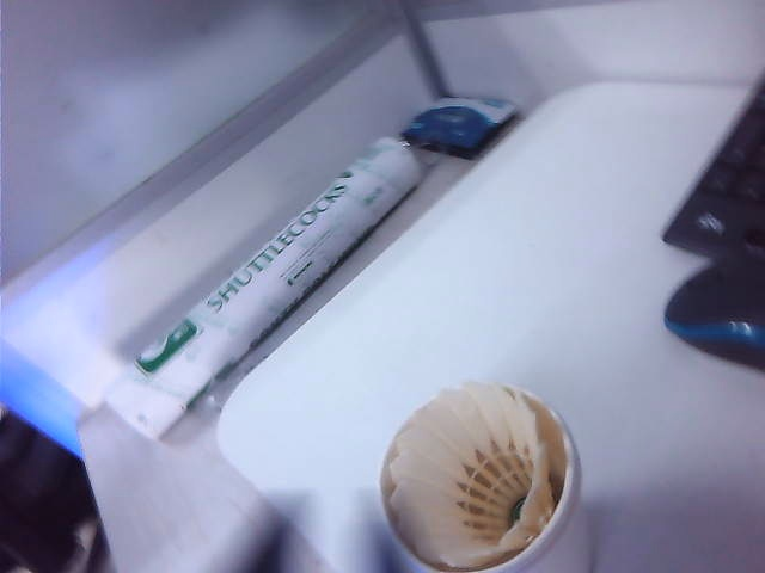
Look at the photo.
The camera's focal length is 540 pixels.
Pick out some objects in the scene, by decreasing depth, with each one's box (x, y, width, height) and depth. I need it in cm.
- blue plastic packet: [402, 98, 114, 61]; 63.9 cm
- white shuttlecock tube: [106, 137, 318, 301]; 48.6 cm
- black keyboard: [663, 81, 102, 180]; 31.6 cm
- black computer mouse: [665, 259, 100, 111]; 26.9 cm
- white shuttlecock tube: [381, 383, 208, 190]; 21.2 cm

